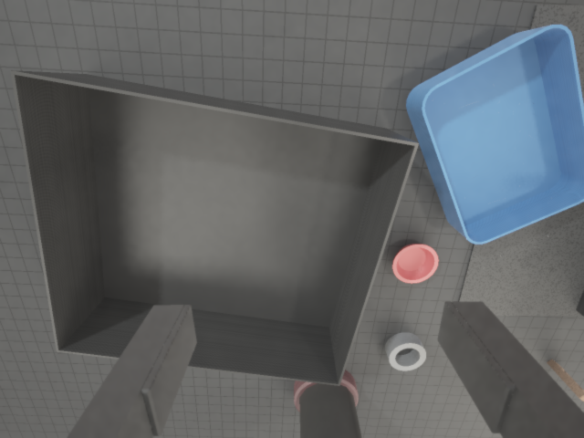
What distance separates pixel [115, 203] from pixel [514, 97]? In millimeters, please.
approx. 416 millimeters
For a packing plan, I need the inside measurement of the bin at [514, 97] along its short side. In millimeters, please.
approx. 118 millimeters
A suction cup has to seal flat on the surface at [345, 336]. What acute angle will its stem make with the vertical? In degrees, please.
approx. 90°
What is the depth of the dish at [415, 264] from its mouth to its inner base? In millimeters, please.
approx. 11 millimeters
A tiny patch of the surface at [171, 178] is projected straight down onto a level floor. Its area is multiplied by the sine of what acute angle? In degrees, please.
approx. 90°
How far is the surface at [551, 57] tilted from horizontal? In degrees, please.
approx. 90°
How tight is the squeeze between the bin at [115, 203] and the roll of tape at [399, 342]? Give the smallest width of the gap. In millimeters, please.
approx. 81 millimeters
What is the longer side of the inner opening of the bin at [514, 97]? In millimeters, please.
approx. 160 millimeters
